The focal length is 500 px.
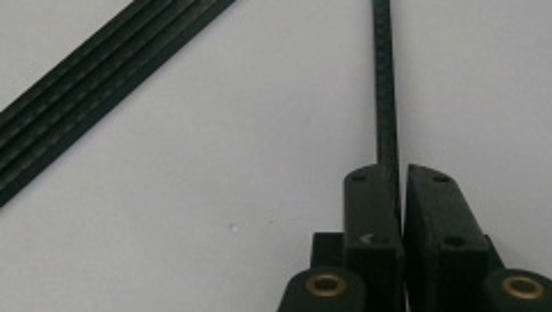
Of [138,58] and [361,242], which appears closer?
[361,242]

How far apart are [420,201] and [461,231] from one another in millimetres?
12

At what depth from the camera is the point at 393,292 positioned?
0.246ft

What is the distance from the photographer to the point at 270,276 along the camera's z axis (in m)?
0.126

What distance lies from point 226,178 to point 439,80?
0.229ft

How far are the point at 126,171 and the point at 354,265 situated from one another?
9.2cm

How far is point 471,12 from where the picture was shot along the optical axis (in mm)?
159

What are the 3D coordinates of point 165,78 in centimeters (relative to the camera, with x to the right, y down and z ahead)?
(-3.4, -2.4, 16.3)

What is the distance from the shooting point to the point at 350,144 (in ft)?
0.463

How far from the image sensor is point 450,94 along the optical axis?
14.4 centimetres

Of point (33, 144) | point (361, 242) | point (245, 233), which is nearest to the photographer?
point (361, 242)

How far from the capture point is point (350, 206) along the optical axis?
87 mm

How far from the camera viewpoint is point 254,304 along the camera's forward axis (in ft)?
0.405

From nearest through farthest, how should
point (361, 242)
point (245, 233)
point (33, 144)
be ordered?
point (361, 242)
point (245, 233)
point (33, 144)

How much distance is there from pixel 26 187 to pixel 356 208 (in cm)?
10.6

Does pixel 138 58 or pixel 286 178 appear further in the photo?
pixel 138 58

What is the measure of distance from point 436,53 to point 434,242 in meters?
0.096

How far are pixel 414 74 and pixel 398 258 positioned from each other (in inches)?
3.53

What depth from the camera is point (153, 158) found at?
0.149 meters

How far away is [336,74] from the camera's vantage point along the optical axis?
0.506ft

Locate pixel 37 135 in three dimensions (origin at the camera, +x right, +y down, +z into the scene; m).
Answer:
(-0.068, -0.006, 0.155)

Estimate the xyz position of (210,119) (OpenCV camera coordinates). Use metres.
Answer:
(-0.019, -0.011, 0.153)
